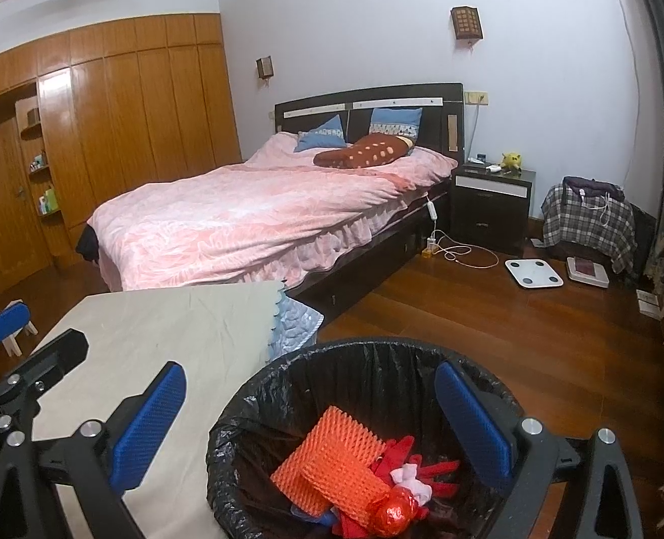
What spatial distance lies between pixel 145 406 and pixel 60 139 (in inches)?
137.00

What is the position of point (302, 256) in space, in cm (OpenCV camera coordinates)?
(-10.4, -4.7, 111.7)

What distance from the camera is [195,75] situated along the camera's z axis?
290.9 centimetres

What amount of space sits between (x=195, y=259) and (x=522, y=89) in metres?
2.10

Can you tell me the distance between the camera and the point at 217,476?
0.23m

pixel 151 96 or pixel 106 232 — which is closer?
pixel 106 232

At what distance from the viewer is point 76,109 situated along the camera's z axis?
6.548 ft

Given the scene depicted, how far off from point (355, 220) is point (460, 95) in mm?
1351

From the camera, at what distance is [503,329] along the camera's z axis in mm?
1135

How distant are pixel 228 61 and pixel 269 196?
124.42 inches

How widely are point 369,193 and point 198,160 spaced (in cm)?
281.8

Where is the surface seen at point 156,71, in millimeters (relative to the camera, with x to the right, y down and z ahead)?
(-1909, -2246, 2532)

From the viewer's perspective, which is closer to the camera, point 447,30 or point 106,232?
point 106,232

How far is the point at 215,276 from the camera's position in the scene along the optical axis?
852 mm

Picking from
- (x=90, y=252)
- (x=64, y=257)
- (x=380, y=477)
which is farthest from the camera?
(x=64, y=257)

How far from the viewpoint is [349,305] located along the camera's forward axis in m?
1.36

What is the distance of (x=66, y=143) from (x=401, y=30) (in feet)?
10.56

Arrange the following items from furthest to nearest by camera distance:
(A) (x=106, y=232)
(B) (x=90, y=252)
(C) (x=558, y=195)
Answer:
(B) (x=90, y=252) > (C) (x=558, y=195) > (A) (x=106, y=232)

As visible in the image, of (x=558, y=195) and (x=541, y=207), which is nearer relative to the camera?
(x=558, y=195)

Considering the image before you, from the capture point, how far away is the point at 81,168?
2.26m

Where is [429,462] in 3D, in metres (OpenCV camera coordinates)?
(0.142, 0.270, 0.362)

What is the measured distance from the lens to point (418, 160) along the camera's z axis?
1790 mm

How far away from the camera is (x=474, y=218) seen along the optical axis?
1.75 m
